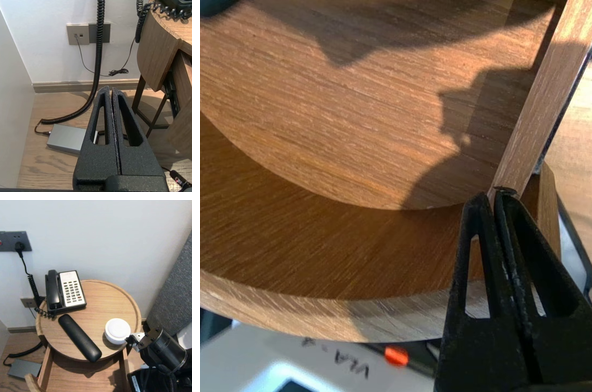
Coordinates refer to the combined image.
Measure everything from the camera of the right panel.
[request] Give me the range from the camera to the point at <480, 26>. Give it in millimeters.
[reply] around 182 millimeters
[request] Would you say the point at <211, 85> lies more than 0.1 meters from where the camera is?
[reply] yes
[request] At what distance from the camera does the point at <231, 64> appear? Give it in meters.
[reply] around 0.244 meters
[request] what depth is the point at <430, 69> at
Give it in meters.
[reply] around 0.198 meters
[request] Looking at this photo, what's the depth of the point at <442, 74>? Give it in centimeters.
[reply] around 19.6 centimeters
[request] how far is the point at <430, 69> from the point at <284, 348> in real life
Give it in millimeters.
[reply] around 232 millimeters
